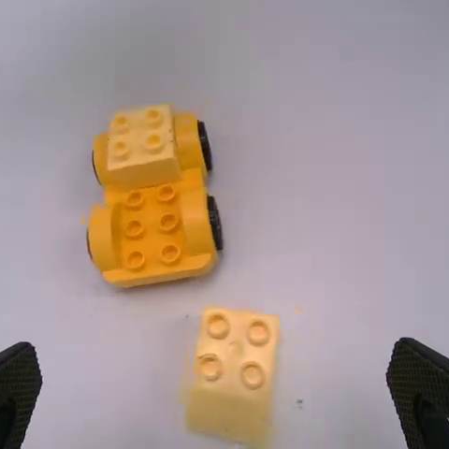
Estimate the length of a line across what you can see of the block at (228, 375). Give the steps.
Real span ≈ 3.1 cm
Edges: (192, 370), (272, 382)
Apparent span = √((272 − 192)² + (382 − 370)²) = 81 px
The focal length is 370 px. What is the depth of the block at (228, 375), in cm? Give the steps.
Distance = focal length × real span / apparent span = 370 × 3.1 / 81 = 14.2 cm
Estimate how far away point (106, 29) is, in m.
0.284
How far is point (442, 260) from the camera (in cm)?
16.4
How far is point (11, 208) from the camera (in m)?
0.217
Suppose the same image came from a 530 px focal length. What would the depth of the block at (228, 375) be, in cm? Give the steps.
Distance = focal length × real span / apparent span = 530 × 3.1 / 81 = 20.3 cm
